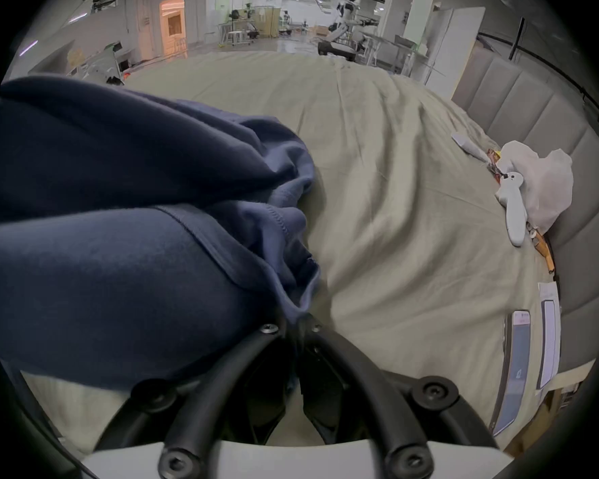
Q: Next, the distance between point x=196, y=88 and point x=358, y=115. In inches, please. Reply in plain English.
A: Roughly 12.7 inches in a straight line.
Q: What's the camera-distance offset of point x=280, y=76 beyond point x=342, y=206? In inches, please. Reply in plain English.
A: 6.1 inches farther.
Q: Say the depth of point x=328, y=66. In inches, please. Reply in plain English.
A: About 16.4 inches.
